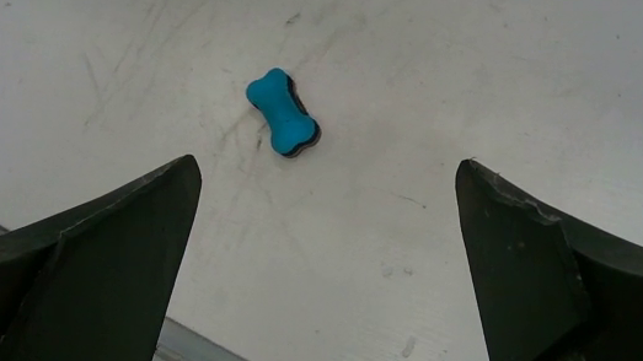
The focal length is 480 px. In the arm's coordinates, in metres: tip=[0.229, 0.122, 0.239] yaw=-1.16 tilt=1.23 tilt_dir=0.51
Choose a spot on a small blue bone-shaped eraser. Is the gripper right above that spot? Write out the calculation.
Small blue bone-shaped eraser: pixel (271, 93)
Where the gripper would land: (418, 234)
Error right in the image ≈ -0.114 m
Error up in the image ≈ 0.113 m
Image right, in the arm's axes = (cos(yaw), sin(yaw)) = (cos(-1.16), sin(-1.16)) = (0.399, -0.917)
Image up, in the arm's axes = (-sin(yaw), cos(yaw)) = (0.917, 0.399)
Move = error right × image right + error up × image up = -0.114 × (0.399, -0.917) + 0.113 × (0.917, 0.399) = (0.058, 0.150) m
Target = tip + move = (0.229, 0.122) + (0.058, 0.150) = (0.287, 0.272) m
Length of the move = √(0.058² + 0.150²) = 0.161 m
Lined up (within 0.02 m)? 0.161 ≥ 0.02, so no
